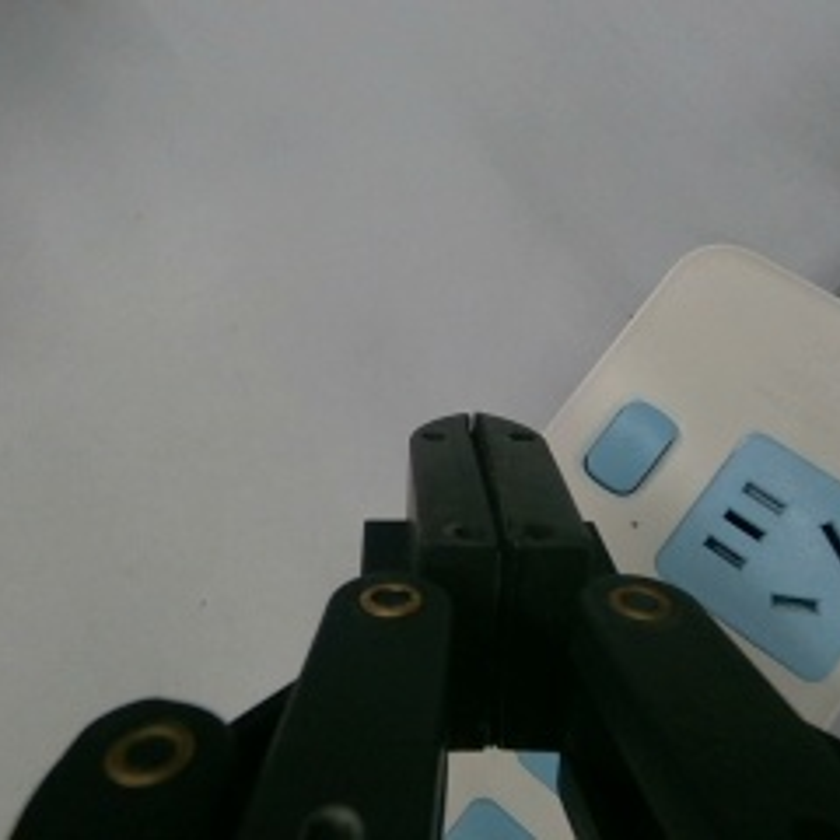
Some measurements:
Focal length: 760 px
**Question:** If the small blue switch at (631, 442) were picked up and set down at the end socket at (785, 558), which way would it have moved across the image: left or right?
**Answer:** Right.

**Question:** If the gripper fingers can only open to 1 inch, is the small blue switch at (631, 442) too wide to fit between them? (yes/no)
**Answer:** No.

